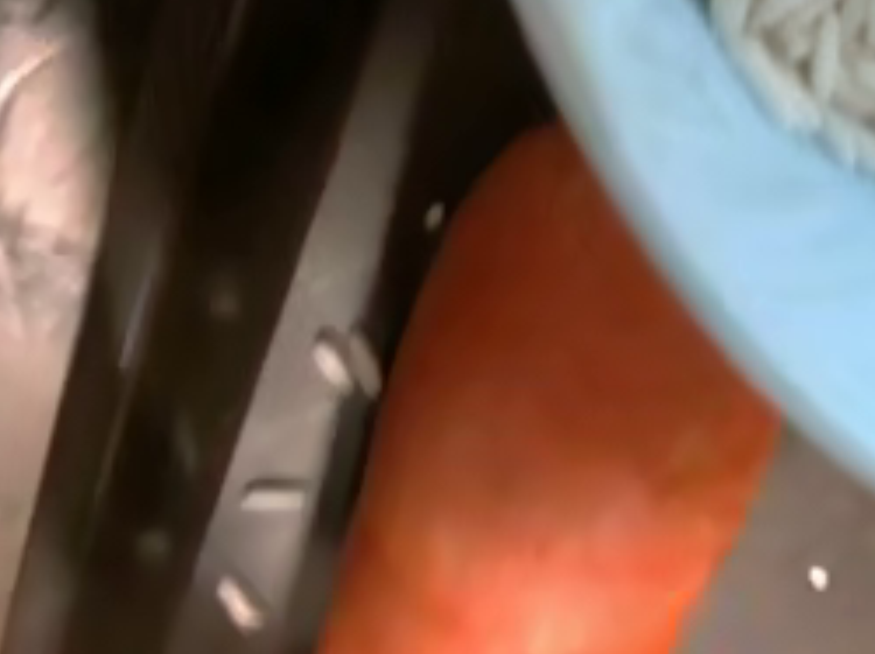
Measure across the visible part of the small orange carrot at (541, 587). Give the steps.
Physical size ≈ 2.7 cm
Endpoints: (353, 525), (675, 632)
Apparent size = √((675 − 353)² + (632 − 525)²) = 339 px
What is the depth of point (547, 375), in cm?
7.9
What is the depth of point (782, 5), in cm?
7.2
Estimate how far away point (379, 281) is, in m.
0.102
